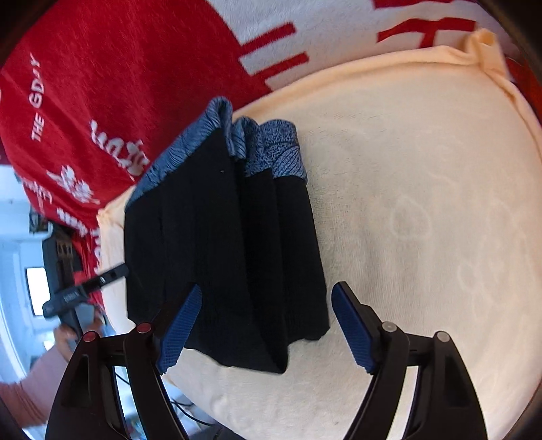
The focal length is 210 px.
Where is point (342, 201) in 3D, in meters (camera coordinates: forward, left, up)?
(0.148, -0.057, 0.022)

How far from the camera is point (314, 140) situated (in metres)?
0.164

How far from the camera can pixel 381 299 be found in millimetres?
123

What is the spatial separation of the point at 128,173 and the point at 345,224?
1.117 feet

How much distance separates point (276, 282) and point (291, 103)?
16.0 centimetres

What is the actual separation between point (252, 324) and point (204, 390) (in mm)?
223

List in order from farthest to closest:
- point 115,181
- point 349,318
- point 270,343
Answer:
point 115,181
point 270,343
point 349,318

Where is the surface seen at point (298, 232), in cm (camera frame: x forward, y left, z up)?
(13.4, -2.0, -0.1)

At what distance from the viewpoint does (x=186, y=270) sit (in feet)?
0.482

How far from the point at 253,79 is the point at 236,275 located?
0.161 meters

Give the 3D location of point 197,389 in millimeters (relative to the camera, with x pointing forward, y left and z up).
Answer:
(237, 105, -241)

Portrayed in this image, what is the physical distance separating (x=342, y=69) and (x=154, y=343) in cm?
21.7

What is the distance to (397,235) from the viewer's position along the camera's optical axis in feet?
0.401

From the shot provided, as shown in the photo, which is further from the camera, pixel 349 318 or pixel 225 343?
pixel 225 343

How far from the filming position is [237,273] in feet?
0.402

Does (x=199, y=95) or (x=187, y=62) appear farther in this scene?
(x=199, y=95)

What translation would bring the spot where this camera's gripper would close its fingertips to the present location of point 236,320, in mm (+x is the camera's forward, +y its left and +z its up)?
(-9, 20, -19)

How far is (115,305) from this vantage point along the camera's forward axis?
49.9cm

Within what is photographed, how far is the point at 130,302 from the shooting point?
0.726ft

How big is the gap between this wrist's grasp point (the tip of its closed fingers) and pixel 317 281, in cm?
3.3

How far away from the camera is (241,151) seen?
5.42 inches

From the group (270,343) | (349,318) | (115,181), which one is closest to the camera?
(349,318)

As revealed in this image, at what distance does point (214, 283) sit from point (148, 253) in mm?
128

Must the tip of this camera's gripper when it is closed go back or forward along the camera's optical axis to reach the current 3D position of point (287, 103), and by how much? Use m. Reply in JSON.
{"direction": "forward", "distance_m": 0.043}

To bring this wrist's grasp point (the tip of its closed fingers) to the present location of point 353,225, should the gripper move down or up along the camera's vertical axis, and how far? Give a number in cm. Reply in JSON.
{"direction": "up", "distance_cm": 4.0}

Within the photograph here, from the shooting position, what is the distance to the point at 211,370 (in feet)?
0.696

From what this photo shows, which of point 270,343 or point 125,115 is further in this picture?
point 125,115
